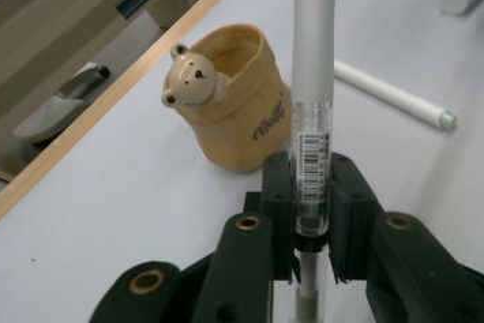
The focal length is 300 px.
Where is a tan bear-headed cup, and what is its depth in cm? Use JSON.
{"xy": [240, 119], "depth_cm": 19.4}
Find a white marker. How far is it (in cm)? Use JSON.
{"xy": [419, 108], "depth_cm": 20.2}
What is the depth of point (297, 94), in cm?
8.3
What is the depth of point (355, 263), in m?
0.078
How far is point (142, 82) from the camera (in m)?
0.371
